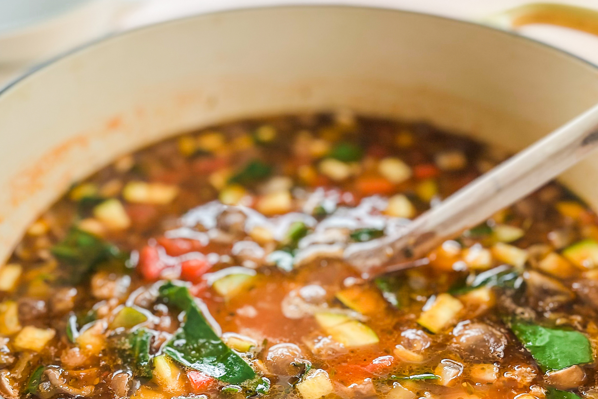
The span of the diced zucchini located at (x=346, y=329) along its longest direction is 0.024 metres.
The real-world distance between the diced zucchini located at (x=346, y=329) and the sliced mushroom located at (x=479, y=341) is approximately 0.049 metres.
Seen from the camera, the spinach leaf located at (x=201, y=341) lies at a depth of 0.448 metres.
